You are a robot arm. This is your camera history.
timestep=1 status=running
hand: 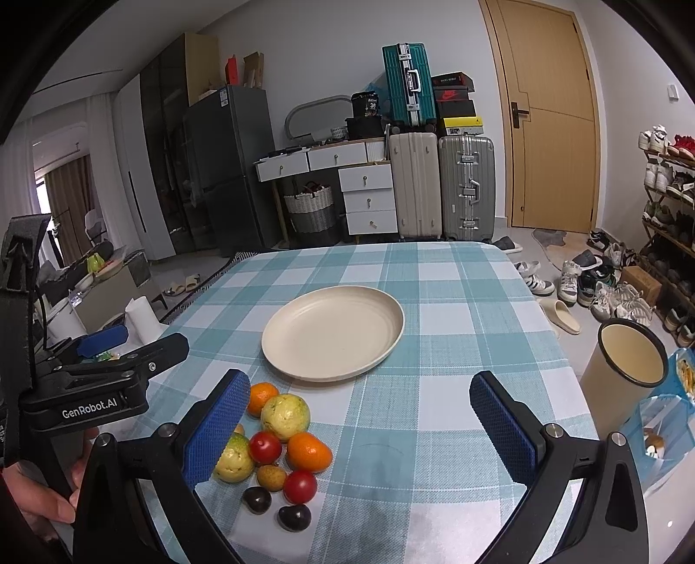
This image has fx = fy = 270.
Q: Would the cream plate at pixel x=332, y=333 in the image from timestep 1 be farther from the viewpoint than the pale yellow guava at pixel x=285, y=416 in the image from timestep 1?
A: Yes
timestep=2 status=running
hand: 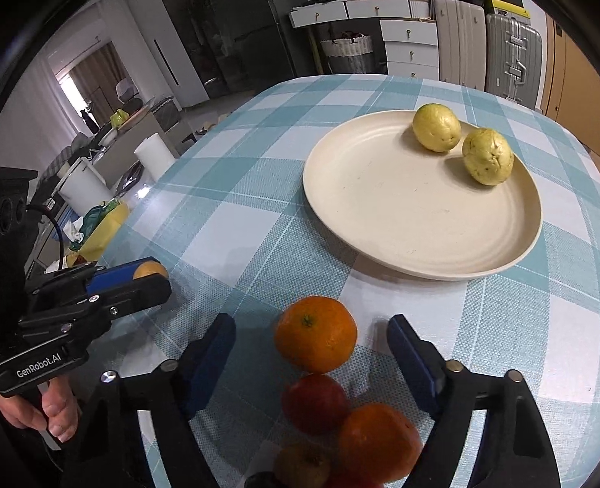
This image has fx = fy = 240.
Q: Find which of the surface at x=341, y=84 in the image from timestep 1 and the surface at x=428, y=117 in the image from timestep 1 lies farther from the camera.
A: The surface at x=341, y=84 in the image from timestep 1
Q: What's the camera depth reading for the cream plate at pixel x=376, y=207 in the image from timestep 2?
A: 16.0 cm
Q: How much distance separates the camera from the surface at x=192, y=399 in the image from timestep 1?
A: 28.0 cm
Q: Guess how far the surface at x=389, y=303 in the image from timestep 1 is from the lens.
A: 37.1 cm
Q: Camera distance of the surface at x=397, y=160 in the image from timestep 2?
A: 18.3 cm
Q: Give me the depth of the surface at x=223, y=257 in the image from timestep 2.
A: 17.9 cm
